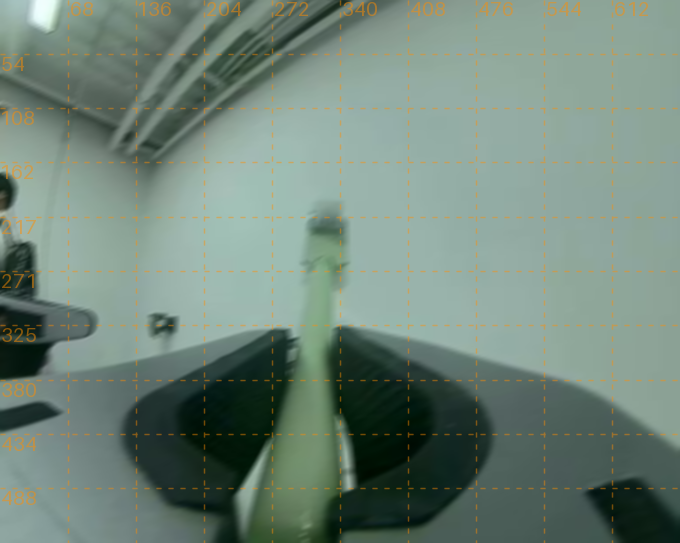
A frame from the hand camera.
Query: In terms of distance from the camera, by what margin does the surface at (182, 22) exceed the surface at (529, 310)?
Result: 50.9 cm
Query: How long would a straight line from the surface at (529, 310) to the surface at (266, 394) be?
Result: 67.0 cm
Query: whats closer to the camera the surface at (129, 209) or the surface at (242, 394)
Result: the surface at (242, 394)
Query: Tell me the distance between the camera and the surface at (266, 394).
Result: 10.2 cm
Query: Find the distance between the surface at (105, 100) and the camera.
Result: 163.5 cm
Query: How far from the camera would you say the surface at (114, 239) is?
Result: 198.4 cm
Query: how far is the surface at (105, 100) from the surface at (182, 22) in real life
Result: 130.1 cm
